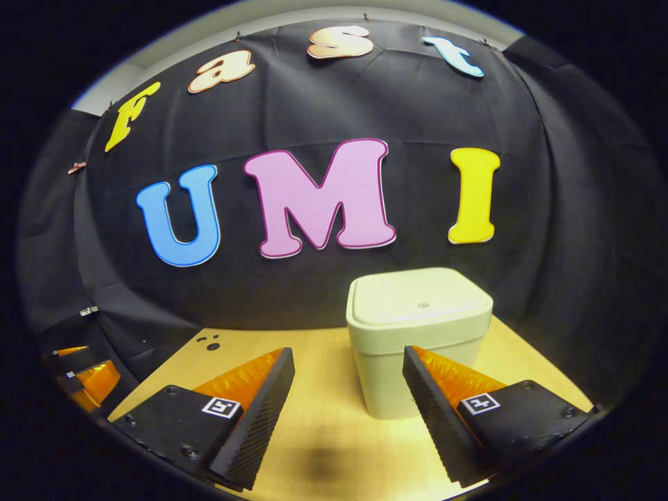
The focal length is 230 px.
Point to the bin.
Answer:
[417,341]

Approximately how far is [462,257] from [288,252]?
48.0cm

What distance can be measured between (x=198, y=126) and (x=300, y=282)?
58.0 centimetres

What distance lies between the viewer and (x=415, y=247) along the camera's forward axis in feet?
1.82

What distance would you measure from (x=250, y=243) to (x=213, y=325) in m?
0.47

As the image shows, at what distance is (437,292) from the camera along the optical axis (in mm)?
291

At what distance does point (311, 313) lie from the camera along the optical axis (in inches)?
26.20

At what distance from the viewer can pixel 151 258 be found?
0.56 metres

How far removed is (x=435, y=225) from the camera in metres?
0.53

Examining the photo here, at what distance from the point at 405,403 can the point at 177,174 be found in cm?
78.0

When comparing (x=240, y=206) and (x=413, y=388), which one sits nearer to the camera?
(x=413, y=388)

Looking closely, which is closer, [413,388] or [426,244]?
[413,388]

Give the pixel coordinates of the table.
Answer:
(330,459)

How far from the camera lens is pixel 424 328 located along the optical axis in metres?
0.22

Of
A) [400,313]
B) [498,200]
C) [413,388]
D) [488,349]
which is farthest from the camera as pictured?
[498,200]

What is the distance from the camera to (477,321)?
0.702 ft

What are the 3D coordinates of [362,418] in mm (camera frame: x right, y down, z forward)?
(49, 364, 311)

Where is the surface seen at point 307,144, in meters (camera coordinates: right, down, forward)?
(-0.064, -0.278, 0.462)

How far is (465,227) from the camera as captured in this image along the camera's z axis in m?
0.52
